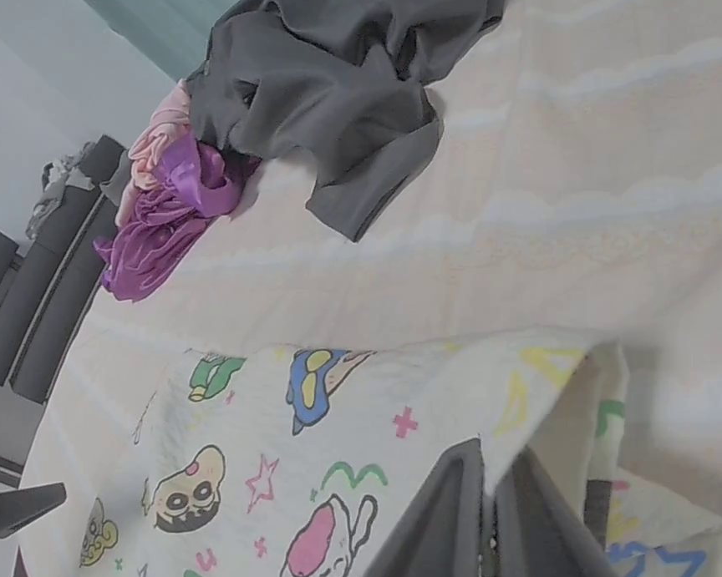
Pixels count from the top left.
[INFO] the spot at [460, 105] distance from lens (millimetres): 239
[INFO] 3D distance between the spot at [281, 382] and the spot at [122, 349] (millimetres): 375
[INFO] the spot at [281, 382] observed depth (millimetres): 178
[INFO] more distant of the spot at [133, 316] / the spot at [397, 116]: spot at [133, 316]
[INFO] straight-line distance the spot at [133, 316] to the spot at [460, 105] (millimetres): 433
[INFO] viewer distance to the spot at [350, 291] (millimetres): 230
